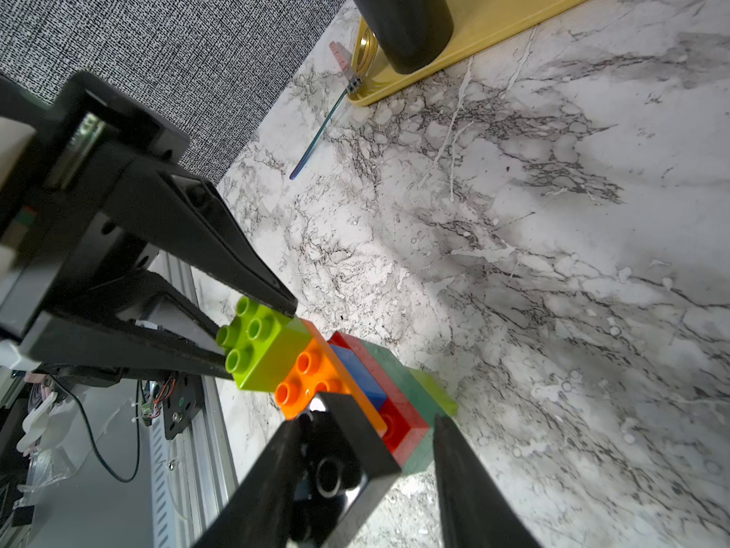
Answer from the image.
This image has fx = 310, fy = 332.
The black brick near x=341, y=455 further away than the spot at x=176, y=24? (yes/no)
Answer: No.
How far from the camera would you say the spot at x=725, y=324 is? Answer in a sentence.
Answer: The z-distance from the camera to the spot at x=725, y=324 is 0.152 m.
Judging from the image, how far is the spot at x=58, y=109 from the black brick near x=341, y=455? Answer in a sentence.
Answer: The real-world distance between the spot at x=58, y=109 and the black brick near x=341, y=455 is approximately 0.126 m.
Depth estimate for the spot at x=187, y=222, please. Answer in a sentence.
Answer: The spot at x=187, y=222 lies at roughly 0.109 m from the camera.
